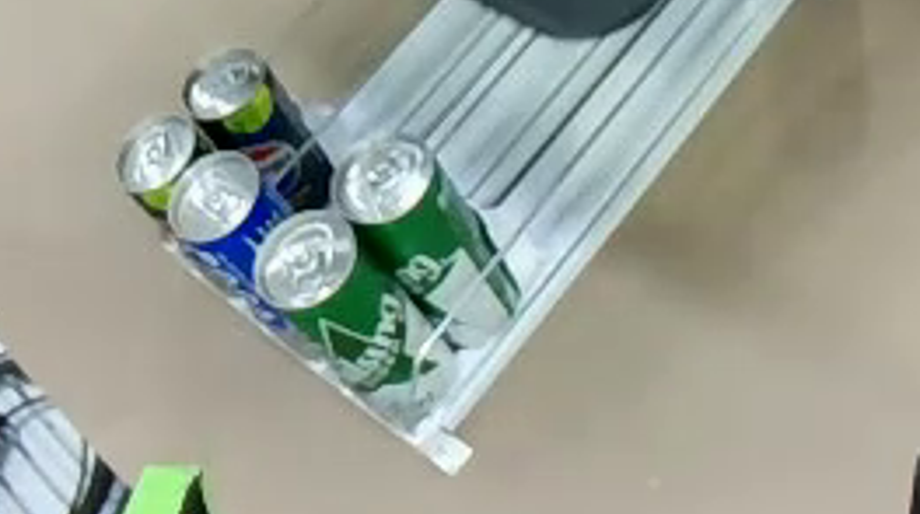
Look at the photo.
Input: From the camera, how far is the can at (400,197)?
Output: 0.574 m
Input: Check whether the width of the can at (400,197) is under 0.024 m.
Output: no
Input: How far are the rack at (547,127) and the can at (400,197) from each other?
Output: 0.191 m
